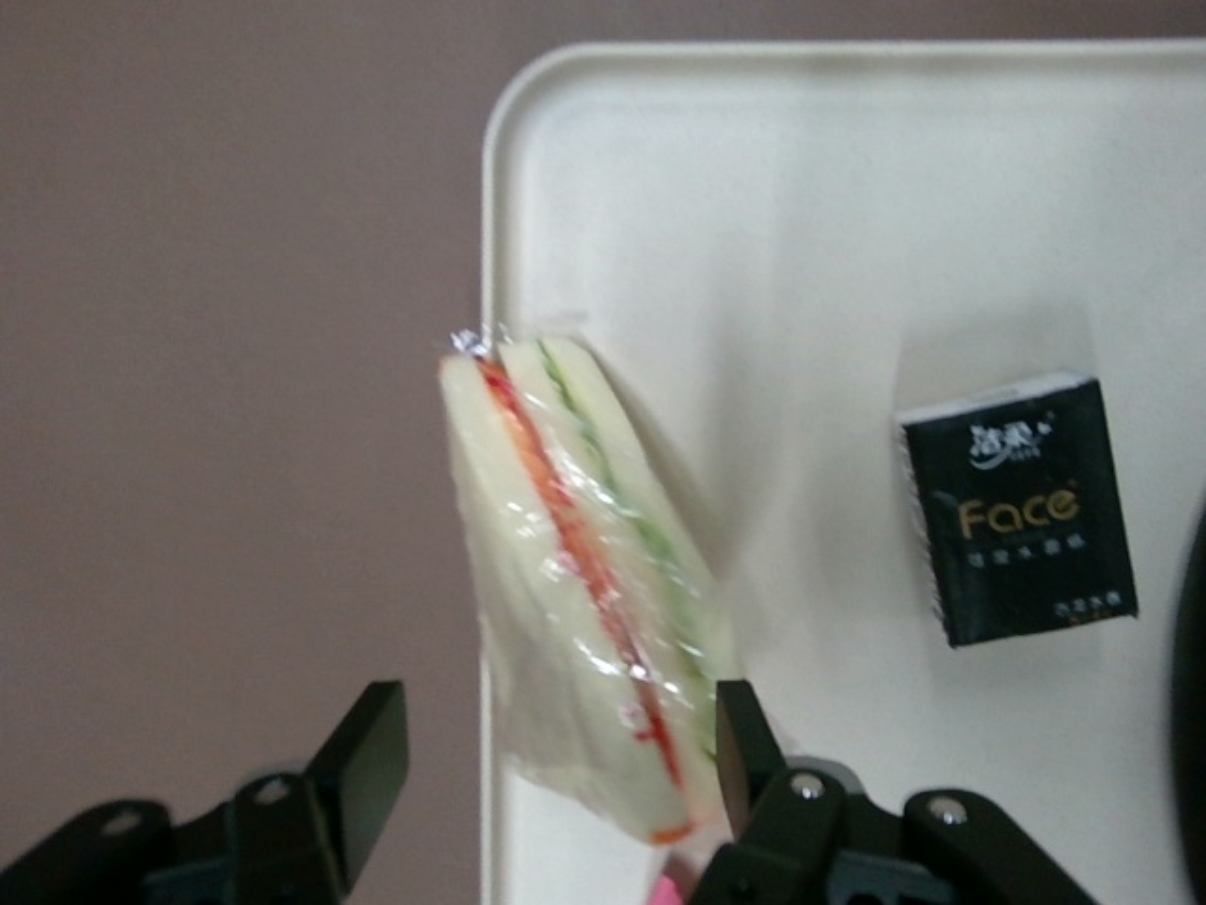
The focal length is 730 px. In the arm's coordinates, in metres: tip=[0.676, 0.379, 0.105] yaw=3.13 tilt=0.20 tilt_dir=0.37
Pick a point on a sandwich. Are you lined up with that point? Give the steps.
Sandwich: at (577, 604)
Where the gripper would land: (597, 633)
Offset right in the image ~ -0.006 m
Offset up in the image ~ 0.007 m
Image right, in the arm's axes = (cos(yaw), sin(yaw)) = (cos(3.13), sin(3.13)) = (-1.000, 0.012)
Image up, in the arm's axes = (-sin(yaw), cos(yaw)) = (-0.012, -1.000)
Move = offset right * image right + offset up * image up = -0.006 * (-1.000, 0.012) + 0.007 * (-0.012, -1.000) = (0.006, -0.007) m
Goal = tip + move = (0.676, 0.379) + (0.006, -0.007) = (0.682, 0.372) m
Length of the move = sqrt(0.006**2 + (-0.007)**2) = 0.009 m
Lined up (within 0.02 m)? 0.009 < 0.02, so yes
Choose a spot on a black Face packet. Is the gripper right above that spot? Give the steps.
Black Face packet: at (1018, 506)
Where the gripper would land: (597, 633)
Offset right in the image ~ 0.112 m
Offset up in the image ~ 0.025 m
Image right, in the arm's axes = (cos(yaw), sin(yaw)) = (cos(3.13), sin(3.13)) = (-1.000, 0.012)
Image up, in the arm's axes = (-sin(yaw), cos(yaw)) = (-0.012, -1.000)
Move = offset right * image right + offset up * image up = 0.112 * (-1.000, 0.012) + 0.025 * (-0.012, -1.000) = (-0.112, -0.024) m
Goal = tip + move = (0.676, 0.379) + (-0.112, -0.024) = (0.564, 0.355) m
Length of the move = sqrt((-0.112)**2 + (-0.024)**2) = 0.115 m
Lined up (within 0.02 m)? 0.115 >= 0.02, so no
